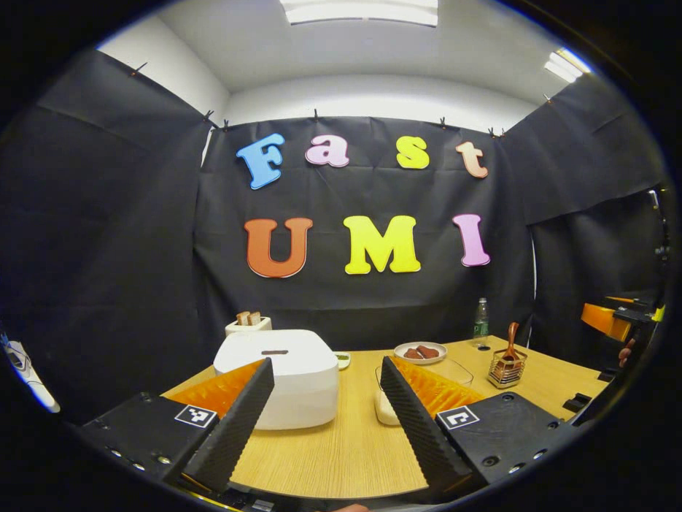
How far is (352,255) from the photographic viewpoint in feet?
3.188

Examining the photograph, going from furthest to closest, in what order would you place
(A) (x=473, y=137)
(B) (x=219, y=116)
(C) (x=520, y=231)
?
(B) (x=219, y=116) > (A) (x=473, y=137) > (C) (x=520, y=231)

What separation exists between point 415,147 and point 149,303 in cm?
142.3

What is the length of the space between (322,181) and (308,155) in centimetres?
18.2

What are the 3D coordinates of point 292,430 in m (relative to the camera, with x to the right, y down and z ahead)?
(-0.085, 0.357, 0.300)

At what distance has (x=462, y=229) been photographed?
3.097 ft

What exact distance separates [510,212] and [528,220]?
0.105 m

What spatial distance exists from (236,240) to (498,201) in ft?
4.089

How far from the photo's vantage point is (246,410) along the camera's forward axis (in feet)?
0.255

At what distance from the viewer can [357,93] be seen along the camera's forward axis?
1246 mm

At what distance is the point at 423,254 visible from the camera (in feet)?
3.157

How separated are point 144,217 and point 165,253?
18.7cm

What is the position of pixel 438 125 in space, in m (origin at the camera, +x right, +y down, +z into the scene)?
(0.546, -0.831, 1.029)

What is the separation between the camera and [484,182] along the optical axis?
0.945 m

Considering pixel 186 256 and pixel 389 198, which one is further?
pixel 389 198

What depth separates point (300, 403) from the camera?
29.2cm

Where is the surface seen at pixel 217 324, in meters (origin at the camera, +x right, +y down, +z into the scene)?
(-0.540, 0.340, 0.878)

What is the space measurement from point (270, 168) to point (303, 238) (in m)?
0.434

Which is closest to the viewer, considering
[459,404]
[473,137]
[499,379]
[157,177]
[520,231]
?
[459,404]

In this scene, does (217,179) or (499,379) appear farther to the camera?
(217,179)

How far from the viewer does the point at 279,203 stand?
990 mm

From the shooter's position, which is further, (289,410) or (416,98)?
(416,98)

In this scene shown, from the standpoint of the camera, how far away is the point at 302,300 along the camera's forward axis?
0.923m
